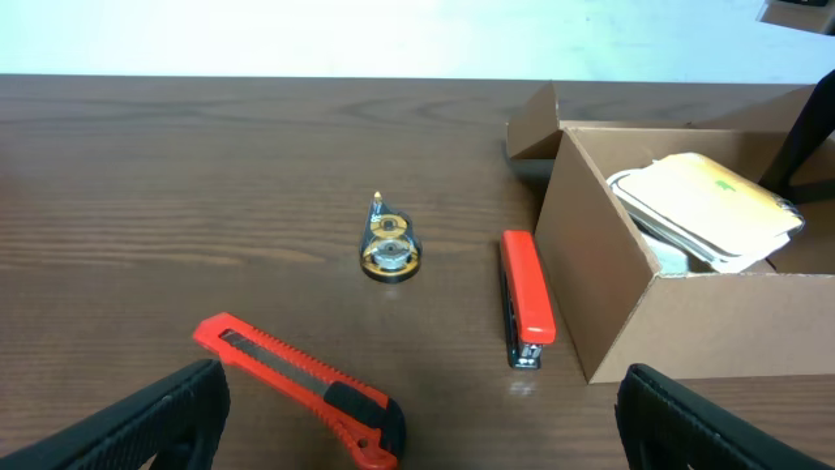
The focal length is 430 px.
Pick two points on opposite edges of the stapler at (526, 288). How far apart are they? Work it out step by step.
Physical size ≈ 9.4 cm
Edges: (521, 231), (534, 368)
Size in pixels = sqrt((534 - 521)^2 + (368 - 231)^2) = 138 px
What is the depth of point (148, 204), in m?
0.359
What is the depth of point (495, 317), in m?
0.288
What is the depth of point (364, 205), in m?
0.370
